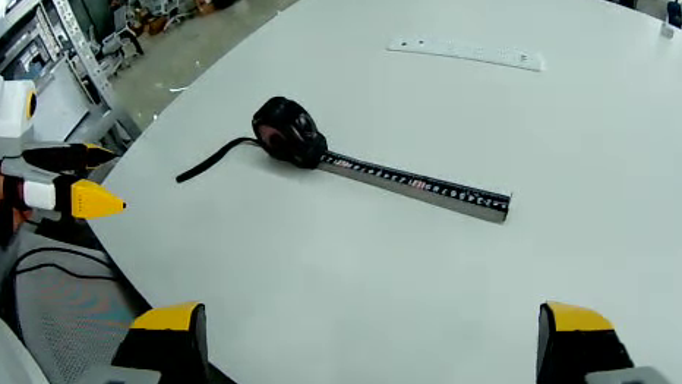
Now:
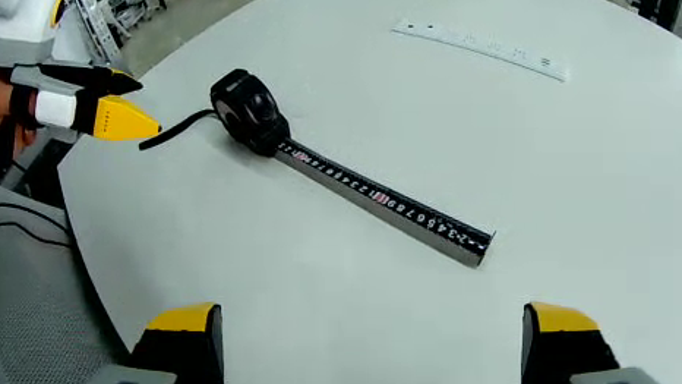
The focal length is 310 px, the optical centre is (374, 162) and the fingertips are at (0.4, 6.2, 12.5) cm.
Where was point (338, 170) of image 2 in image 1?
[378, 169]
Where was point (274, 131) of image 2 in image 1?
[316, 146]
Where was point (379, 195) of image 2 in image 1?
[417, 182]
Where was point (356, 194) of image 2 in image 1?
[397, 185]
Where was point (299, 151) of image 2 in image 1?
[340, 160]
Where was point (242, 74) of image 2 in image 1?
[281, 100]
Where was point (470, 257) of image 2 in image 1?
[496, 215]
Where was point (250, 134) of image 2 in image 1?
[296, 151]
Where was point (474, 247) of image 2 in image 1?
[499, 206]
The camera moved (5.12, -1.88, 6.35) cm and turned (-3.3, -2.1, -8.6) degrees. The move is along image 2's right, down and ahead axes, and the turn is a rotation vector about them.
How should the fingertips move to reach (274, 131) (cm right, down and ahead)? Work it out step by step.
Match in image 1: (316, 146)
Lens distortion: small
Without the rotation = (316, 146) rotated by (3.3, 2.1, 8.6) degrees = (332, 121)
Parallax in x = 332 - 274 = 58 px
Pixels from centre = 332 - 374 = -42 px
Depth = (focal length * move right - pixels from centre * move ahead) / parallax = (310 * 5.12 - (-42) * 6.35) / 58 = (1587.2 - (-266.7)) / 58 = 1853.9 / 58 = 32.0 cm
Right of the camera: about -10.8 cm
Down from the camera: about -3.4 cm
From the fingertips = (right, down, depth) - fingertips = (-10.8, -3.4, 32.0) - (0.4, 6.2, 12.5) = (-11.2, -9.6, 19.5) cm
Would closing now pinch that exact spot? no
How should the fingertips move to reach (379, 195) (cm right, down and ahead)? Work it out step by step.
Match in image 1: (417, 182)
Lens distortion: small
Without the rotation = (417, 182) rotated by (3.3, 2.1, 8.6) degrees = (426, 171)
Parallax in x = 426 - 379 = 47 px
Pixels from centre = 426 - 374 = 52 px
Depth = (focal length * move right - pixels from centre * move ahead) / parallax = (310 * 5.12 - 52 * 6.35) / 47 = (1587.2 - 330.2) / 47 = 1257 / 47 = 26.7 cm
Right of the camera = (x - centre x) * depth / focal length = (379 - 374) * 26.7 / 310 = 0.4 cm
Down from the camera = (y - centre y) * depth / focal length = (195 - 162) * 26.7 / 310 = 2.8 cm
From the fingertips = (right, down, depth) - fingertips = (0.4, 2.8, 26.7) - (0.4, 6.2, 12.5) = (0.0, -3.4, 14.2) cm
Would closing now pinch that exact spot? no
